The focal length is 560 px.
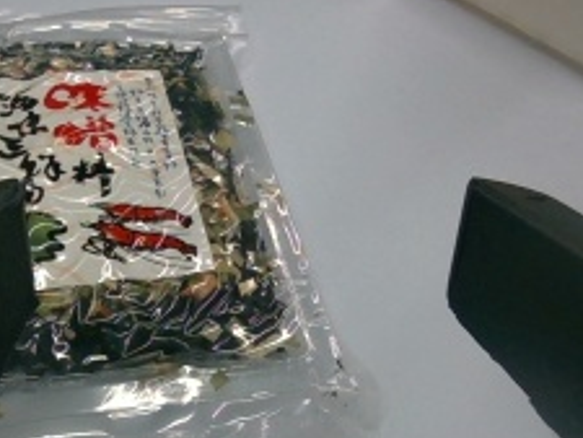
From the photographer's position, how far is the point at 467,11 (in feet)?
1.305

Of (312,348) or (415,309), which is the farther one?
(415,309)

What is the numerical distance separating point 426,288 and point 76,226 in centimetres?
14.2

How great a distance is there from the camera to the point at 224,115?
0.265m

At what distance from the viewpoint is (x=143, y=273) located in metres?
0.197

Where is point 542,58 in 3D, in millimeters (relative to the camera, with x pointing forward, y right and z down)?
(377, 153, -99)

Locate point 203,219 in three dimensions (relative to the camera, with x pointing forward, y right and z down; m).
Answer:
(0.221, -0.035, 0.000)

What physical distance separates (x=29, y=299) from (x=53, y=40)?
0.729 ft

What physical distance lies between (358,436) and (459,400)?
0.139ft

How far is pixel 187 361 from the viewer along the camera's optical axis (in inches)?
7.22

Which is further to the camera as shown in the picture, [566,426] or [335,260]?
[335,260]

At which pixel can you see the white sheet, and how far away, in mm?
(384, 125), 302 mm

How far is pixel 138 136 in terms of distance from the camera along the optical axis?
0.788 feet

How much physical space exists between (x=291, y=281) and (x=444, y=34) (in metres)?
0.229

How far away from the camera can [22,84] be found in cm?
24.6

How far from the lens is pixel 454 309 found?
0.108 metres

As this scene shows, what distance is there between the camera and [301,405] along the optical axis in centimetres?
19.0

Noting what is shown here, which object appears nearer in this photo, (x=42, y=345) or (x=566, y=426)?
(x=566, y=426)

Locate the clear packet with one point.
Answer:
[89,242]
